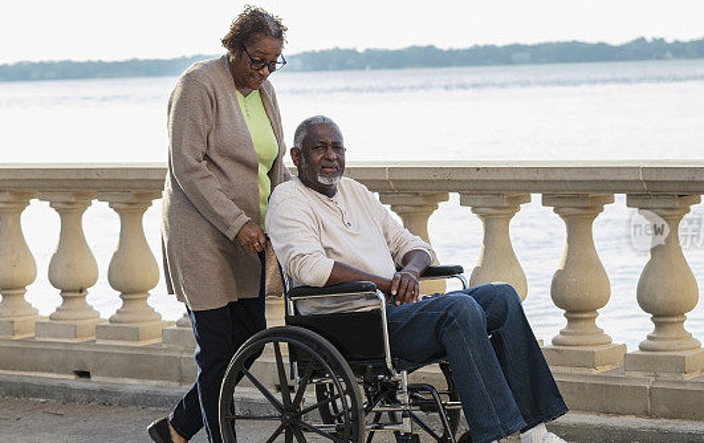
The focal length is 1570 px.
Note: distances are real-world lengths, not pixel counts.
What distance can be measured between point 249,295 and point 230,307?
87 mm

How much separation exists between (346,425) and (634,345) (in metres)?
8.58

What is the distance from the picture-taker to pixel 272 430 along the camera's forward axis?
6510mm

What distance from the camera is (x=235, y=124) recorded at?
5.46 metres

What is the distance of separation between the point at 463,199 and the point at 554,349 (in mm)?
732

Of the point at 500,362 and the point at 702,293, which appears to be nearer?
the point at 500,362

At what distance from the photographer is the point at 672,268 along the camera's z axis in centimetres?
609

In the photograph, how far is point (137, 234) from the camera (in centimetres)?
724

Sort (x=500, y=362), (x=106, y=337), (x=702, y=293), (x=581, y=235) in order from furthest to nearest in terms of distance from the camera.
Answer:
(x=702, y=293), (x=106, y=337), (x=581, y=235), (x=500, y=362)

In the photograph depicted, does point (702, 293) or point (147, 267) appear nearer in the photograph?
point (147, 267)

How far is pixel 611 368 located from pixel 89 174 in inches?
100

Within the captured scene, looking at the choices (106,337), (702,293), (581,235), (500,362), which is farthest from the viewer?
(702,293)

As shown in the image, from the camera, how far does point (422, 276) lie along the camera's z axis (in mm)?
5428

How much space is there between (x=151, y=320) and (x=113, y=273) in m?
0.28

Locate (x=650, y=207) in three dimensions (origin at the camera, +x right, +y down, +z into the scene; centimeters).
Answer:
(115, -5, 603)

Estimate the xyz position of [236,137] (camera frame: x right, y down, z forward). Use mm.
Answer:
(-401, -293, 5464)

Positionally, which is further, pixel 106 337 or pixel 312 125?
pixel 106 337

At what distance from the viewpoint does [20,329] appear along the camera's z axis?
304 inches

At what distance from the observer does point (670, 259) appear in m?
6.09

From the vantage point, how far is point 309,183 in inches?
211

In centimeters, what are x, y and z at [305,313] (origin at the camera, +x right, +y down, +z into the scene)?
(-16, 31, 525)

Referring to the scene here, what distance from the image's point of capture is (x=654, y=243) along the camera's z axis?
20.0ft

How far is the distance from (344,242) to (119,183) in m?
2.11
